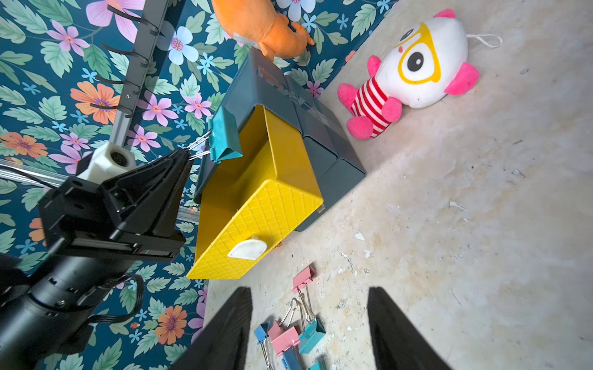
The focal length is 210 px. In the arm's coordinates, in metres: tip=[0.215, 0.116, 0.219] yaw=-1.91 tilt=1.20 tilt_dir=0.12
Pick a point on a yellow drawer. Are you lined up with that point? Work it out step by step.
Yellow drawer: pixel (262, 194)
Going straight down, the gripper lands at: (461, 306)
Offset right in the image ~ -0.065 m
Offset up in the image ~ 0.075 m
Image right, in the arm's axes = (cos(yaw), sin(yaw)) = (cos(-1.91), sin(-1.91)) = (-0.333, -0.943)
Image up, in the arm's axes = (-sin(yaw), cos(yaw)) = (0.943, -0.333)
Move = offset right * image right + offset up * image up = -0.065 * (-0.333, -0.943) + 0.075 * (0.943, -0.333) = (0.092, 0.036) m
Target = tip + move = (0.215, 0.116) + (0.092, 0.036) = (0.307, 0.152) m
Distance to move = sqrt(0.092**2 + 0.036**2) = 0.099 m
Lined up (within 0.02 m)? 0.099 >= 0.02, so no
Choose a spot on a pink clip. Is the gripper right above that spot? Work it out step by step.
Pink clip: pixel (305, 275)
Going straight down, the gripper lands at: (461, 306)
Offset right in the image ~ -0.222 m
Offset up in the image ~ 0.046 m
Image right, in the arm's axes = (cos(yaw), sin(yaw)) = (cos(-1.91), sin(-1.91)) = (-0.333, -0.943)
Image up, in the arm's axes = (-sin(yaw), cos(yaw)) = (0.943, -0.333)
Move = offset right * image right + offset up * image up = -0.222 * (-0.333, -0.943) + 0.046 * (0.943, -0.333) = (0.117, 0.194) m
Target = tip + move = (0.215, 0.116) + (0.117, 0.194) = (0.332, 0.310) m
Distance to move = sqrt(0.117**2 + 0.194**2) = 0.227 m
Lined up (within 0.02 m)? 0.227 >= 0.02, so no
